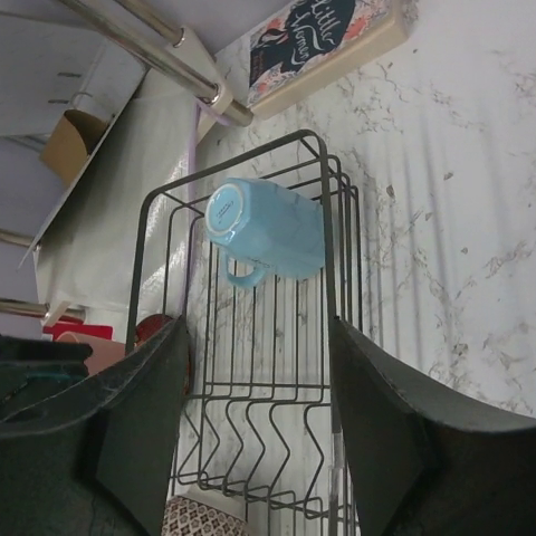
Q1. tcp to the light blue mug along the approach axis, how far
A1. approx. 7.2 in

Q2. Hey, is the hand aimed at the light blue mug to within about 2 in?
A2. no

